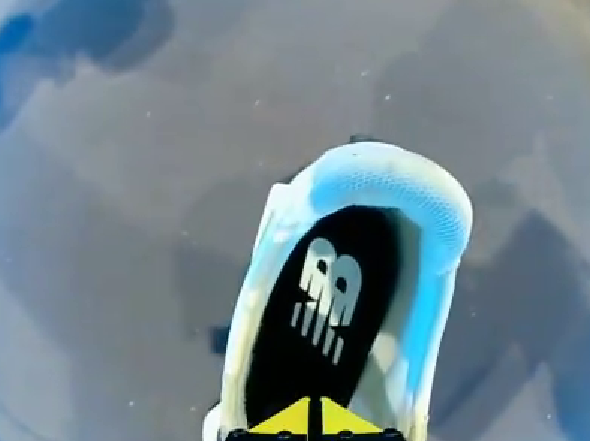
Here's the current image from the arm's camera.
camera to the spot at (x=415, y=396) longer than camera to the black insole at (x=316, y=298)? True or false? false
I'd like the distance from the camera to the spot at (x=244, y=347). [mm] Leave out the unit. 98
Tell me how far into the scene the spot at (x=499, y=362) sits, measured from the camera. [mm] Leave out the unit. 177
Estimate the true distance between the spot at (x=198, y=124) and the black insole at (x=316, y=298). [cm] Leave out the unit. 12.9
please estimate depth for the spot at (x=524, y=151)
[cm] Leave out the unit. 18.6
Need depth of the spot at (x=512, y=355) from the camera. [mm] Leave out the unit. 178
